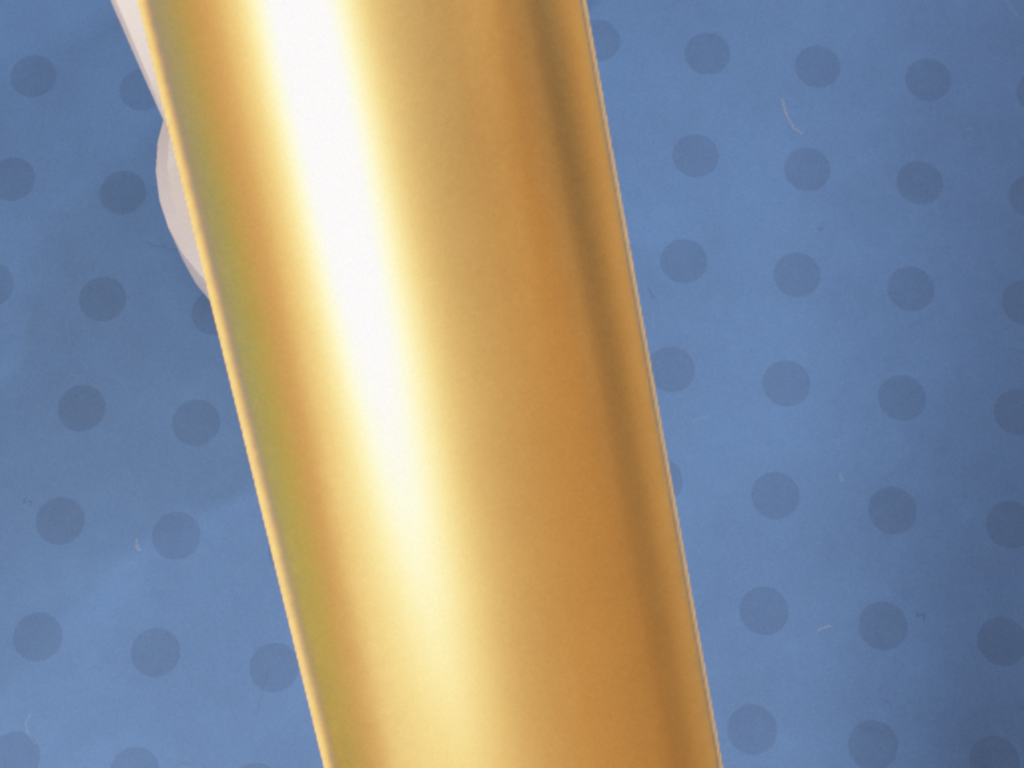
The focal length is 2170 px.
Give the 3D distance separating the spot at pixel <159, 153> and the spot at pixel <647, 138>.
15.2 cm.

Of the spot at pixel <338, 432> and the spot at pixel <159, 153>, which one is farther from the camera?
The spot at pixel <159, 153>.

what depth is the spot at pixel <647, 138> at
68.3 cm.

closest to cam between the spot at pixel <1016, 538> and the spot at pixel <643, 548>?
The spot at pixel <643, 548>.

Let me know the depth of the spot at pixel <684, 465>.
65.4 cm.

